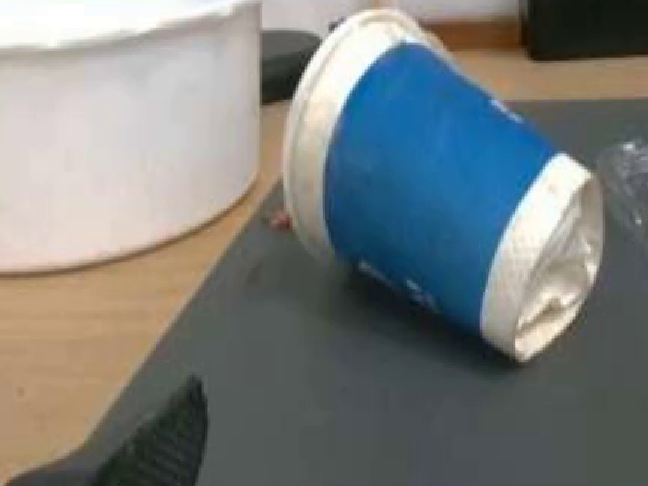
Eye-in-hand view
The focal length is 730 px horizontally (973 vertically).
1. Is the spot at (533, 443) or is the spot at (172, 358) the farther one from the camera?
spot at (172, 358)
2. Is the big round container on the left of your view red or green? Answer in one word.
White
3. Is the spot at (130, 174) located more distant from the camera compared to the spot at (632, 71)? Reply YES or NO.
NO
4. What is the distance between the camera and the blue cup located at (445, 190) (centimeters)? A rough figure will do.
26
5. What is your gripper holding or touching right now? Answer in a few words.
Nothing but possibly the mat.
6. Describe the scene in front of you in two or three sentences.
A paper cup with a wide coloured band lies on its side on a dark mat, which sits on a light wooden surface. A large white round container stands to the left, and a piece of clear, crinkled plastic is at the right edge. A dark, ridged fingertip shows at the bottom left.
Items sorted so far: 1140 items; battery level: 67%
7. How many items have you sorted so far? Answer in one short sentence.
I have sorted 1140 items so far.
